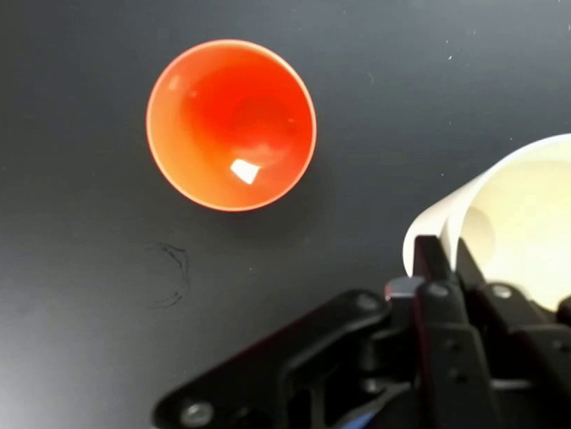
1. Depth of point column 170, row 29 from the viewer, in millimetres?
Approximately 417 mm.
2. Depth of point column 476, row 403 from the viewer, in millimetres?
Approximately 77 mm.
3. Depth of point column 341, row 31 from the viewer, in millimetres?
Approximately 408 mm.
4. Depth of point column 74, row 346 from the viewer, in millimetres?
Approximately 464 mm.
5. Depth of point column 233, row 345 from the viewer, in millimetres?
Approximately 456 mm.
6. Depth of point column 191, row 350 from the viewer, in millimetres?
Approximately 459 mm.
